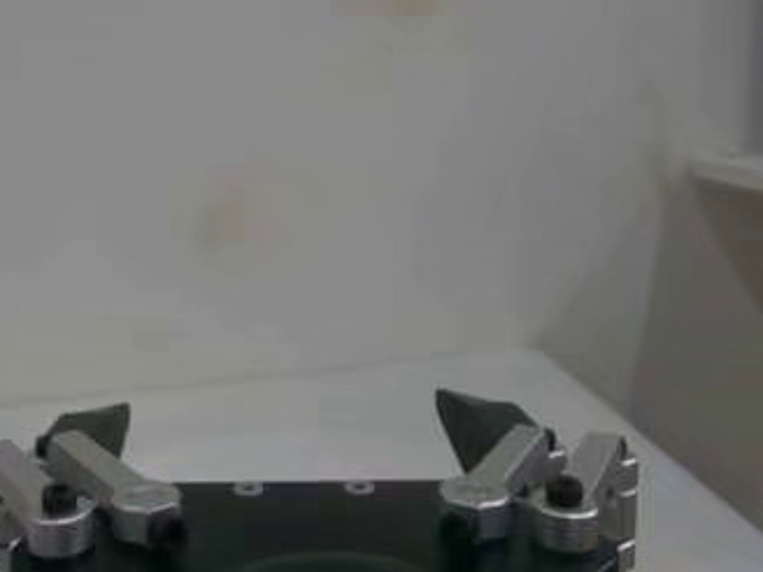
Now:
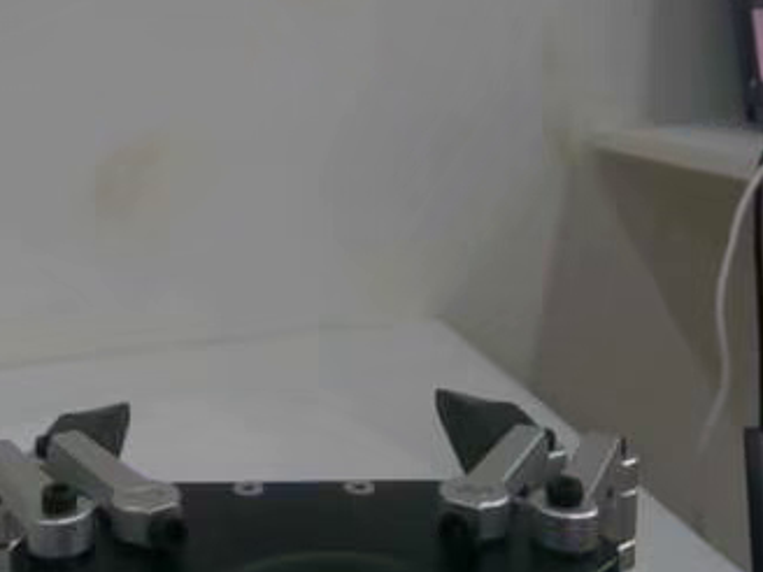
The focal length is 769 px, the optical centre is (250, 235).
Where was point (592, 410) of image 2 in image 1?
[699, 442]
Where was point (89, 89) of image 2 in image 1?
[196, 133]
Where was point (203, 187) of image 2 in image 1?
[303, 222]
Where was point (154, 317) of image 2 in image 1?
[257, 347]
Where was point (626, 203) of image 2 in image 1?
[729, 233]
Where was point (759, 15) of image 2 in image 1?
out of view
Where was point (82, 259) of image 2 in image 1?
[189, 292]
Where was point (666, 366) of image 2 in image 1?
out of view
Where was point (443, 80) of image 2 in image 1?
[537, 115]
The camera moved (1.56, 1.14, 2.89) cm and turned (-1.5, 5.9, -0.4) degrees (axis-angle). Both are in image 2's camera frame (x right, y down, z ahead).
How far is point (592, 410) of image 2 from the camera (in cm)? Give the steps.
In image 1: (699, 442)
Lens distortion: small
With the camera's turn undone = (699, 442) rotated by (1.5, -5.9, 0.4) degrees = (595, 413)
Disparity in x = 595 - 592 = 3 px, too small to triangulate
Depth by eye ≈ 71.3 cm
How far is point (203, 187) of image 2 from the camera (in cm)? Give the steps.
In image 1: (303, 222)
Lens distortion: small
With the camera's turn undone = (303, 222) rotated by (1.5, -5.9, 0.4) degrees = (224, 202)
Disparity in x = 224 - 203 = 21 px
Pixels from centre = 224 - 250 = -26 px
Depth = (focal length * move right - pixels from centre * move ahead) / disparity = (769 * 1.56 - (-26) * 2.89) / 21 = (1199.64 - (-75.14)) / 21 = 1274.78 / 21 = 60.7 cm
